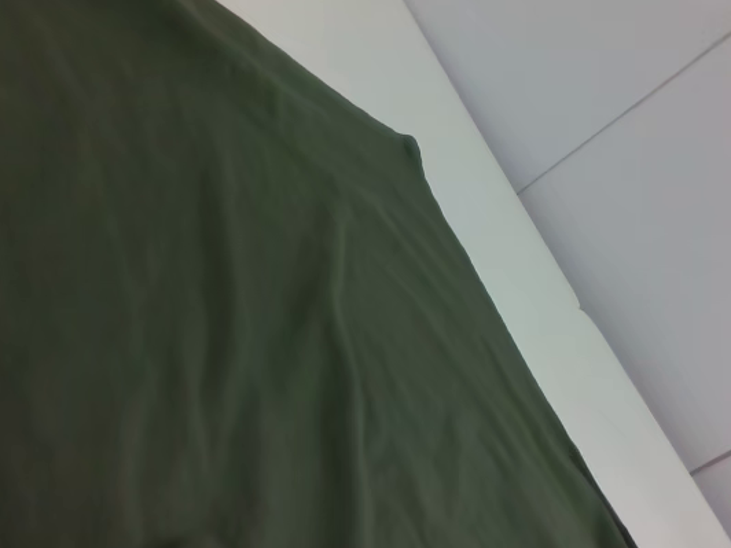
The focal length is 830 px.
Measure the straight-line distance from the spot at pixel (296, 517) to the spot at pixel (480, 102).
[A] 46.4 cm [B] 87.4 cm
B

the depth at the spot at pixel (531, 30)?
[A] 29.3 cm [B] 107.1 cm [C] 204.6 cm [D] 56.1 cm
B

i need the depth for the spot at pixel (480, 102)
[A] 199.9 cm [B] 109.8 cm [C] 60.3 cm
B

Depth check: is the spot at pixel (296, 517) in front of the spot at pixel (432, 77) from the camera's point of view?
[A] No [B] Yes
B

